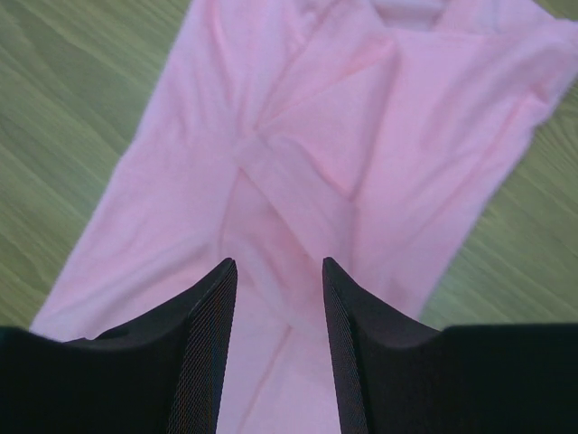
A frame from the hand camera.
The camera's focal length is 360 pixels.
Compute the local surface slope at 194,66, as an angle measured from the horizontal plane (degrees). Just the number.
0
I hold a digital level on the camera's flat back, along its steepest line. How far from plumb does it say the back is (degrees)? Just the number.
83
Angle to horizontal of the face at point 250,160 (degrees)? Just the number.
0
